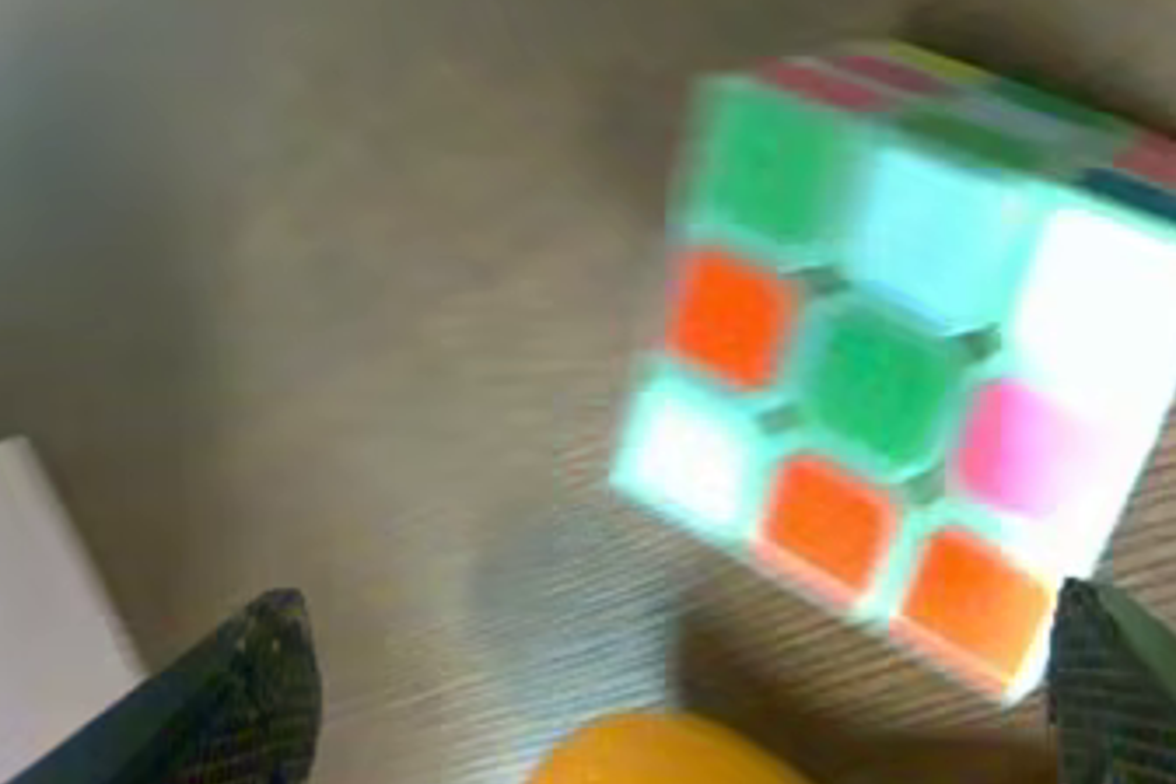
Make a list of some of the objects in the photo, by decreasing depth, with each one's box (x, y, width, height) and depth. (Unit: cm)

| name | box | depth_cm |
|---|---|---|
| orange plastic object | [760, 455, 136, 147] | 13.1 |
| orange plastic object | [672, 248, 122, 140] | 13.1 |
| orange plastic object | [900, 528, 154, 158] | 12.4 |

